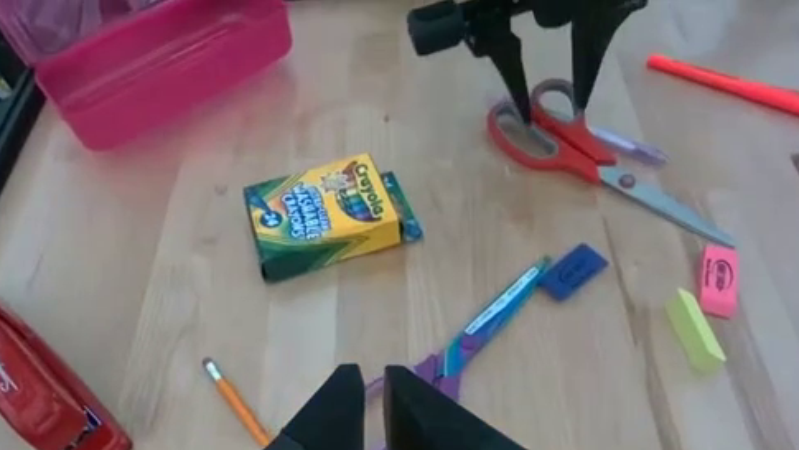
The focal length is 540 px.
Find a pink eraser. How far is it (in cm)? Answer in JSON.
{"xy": [719, 276], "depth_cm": 32.9}
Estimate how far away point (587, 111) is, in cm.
42.2
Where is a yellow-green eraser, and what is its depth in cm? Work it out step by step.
Position in the image: (692, 328)
Edges: (676, 295), (713, 370)
Span in pixels = √((713 - 676)² + (370 - 295)²) = 84 px
Physical span ≈ 4.7 cm
Distance = focal length · physical span / span in pixels = 540 · 4.7 / 84 = 30.2 cm
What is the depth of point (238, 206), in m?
0.410
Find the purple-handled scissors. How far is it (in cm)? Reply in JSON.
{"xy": [443, 365], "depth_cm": 32.4}
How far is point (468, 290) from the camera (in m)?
0.350
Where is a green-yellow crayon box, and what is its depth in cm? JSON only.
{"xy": [330, 213], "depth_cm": 36.5}
